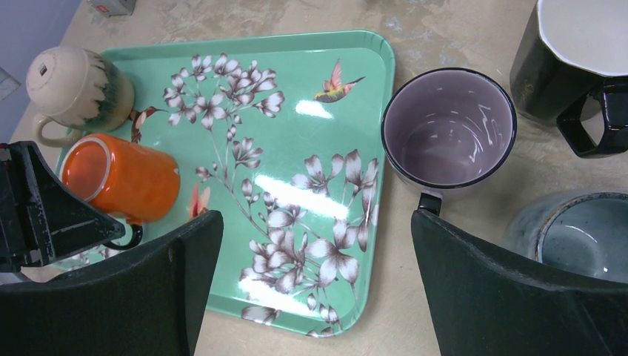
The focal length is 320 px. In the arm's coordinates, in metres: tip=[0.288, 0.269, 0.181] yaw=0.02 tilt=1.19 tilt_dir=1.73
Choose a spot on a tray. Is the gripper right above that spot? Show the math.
Tray: at (271, 141)
Where the gripper would land: (373, 242)
Error right in the image ~ -0.109 m
Error up in the image ~ 0.114 m
Image right, in the arm's axes = (cos(yaw), sin(yaw)) = (cos(0.02), sin(0.02)) = (1.000, 0.020)
Image up, in the arm's axes = (-sin(yaw), cos(yaw)) = (-0.020, 1.000)
Move = error right * image right + error up * image up = -0.109 * (1.000, 0.020) + 0.114 * (-0.020, 1.000) = (-0.111, 0.112) m
New position = tip + move = (0.288, 0.269) + (-0.111, 0.112) = (0.177, 0.381) m
Distance to move = sqrt((-0.111)**2 + 0.112**2) = 0.158 m
Lined up (within 0.02 m)? 0.158 >= 0.02, so no
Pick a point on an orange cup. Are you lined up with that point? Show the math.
Orange cup: at (118, 173)
Where the gripper would land: (373, 242)
Error right in the image ~ -0.235 m
Error up in the image ~ 0.068 m
Image right, in the arm's axes = (cos(yaw), sin(yaw)) = (cos(0.02), sin(0.02)) = (1.000, 0.020)
Image up, in the arm's axes = (-sin(yaw), cos(yaw)) = (-0.020, 1.000)
Move = error right * image right + error up * image up = -0.235 * (1.000, 0.020) + 0.068 * (-0.020, 1.000) = (-0.236, 0.063) m
New position = tip + move = (0.288, 0.269) + (-0.236, 0.063) = (0.052, 0.332) m
Distance to move = sqrt((-0.236)**2 + 0.063**2) = 0.244 m
Lined up (within 0.02 m)? 0.244 >= 0.02, so no
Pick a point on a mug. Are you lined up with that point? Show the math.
Mug: at (81, 93)
Where the gripper would land: (373, 242)
Error right in the image ~ -0.322 m
Error up in the image ~ 0.176 m
Image right, in the arm's axes = (cos(yaw), sin(yaw)) = (cos(0.02), sin(0.02)) = (1.000, 0.020)
Image up, in the arm's axes = (-sin(yaw), cos(yaw)) = (-0.020, 1.000)
Move = error right * image right + error up * image up = -0.322 * (1.000, 0.020) + 0.176 * (-0.020, 1.000) = (-0.326, 0.170) m
New position = tip + move = (0.288, 0.269) + (-0.326, 0.170) = (-0.038, 0.439) m
Distance to move = sqrt((-0.326)**2 + 0.170**2) = 0.368 m
Lined up (within 0.02 m)? 0.368 >= 0.02, so no
